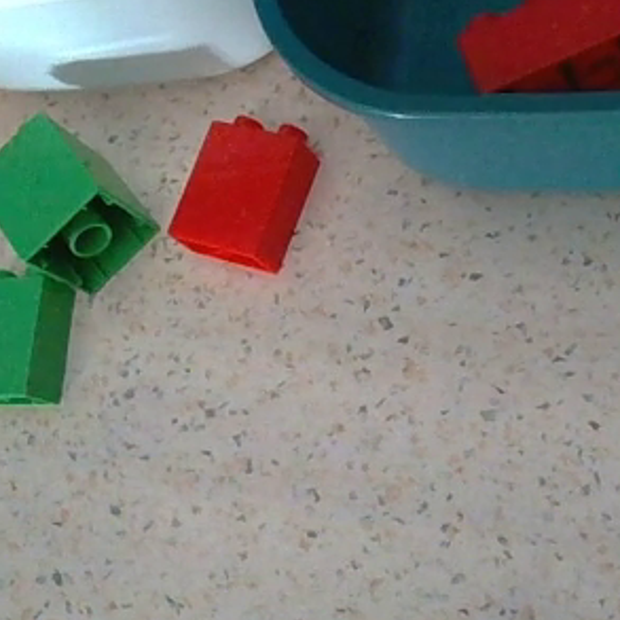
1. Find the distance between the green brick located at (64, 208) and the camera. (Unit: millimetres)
approximately 237 mm
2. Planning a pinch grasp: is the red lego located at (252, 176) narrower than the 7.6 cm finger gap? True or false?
true
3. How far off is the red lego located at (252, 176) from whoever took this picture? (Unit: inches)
approximately 9 in
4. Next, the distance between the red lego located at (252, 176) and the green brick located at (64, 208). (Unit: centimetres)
approximately 5 cm
